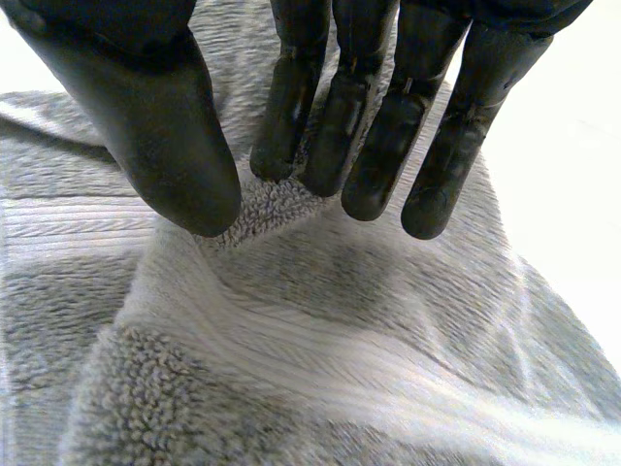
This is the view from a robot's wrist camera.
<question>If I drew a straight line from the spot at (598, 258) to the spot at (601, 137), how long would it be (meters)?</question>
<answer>0.282 m</answer>
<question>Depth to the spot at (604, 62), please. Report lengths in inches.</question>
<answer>23.3 in</answer>
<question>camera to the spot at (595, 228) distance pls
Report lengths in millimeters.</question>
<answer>500 mm</answer>
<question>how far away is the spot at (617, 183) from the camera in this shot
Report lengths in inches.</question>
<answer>22.9 in</answer>
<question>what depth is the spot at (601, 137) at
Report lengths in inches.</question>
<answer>23.8 in</answer>
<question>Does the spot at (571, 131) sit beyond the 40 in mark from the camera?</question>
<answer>no</answer>
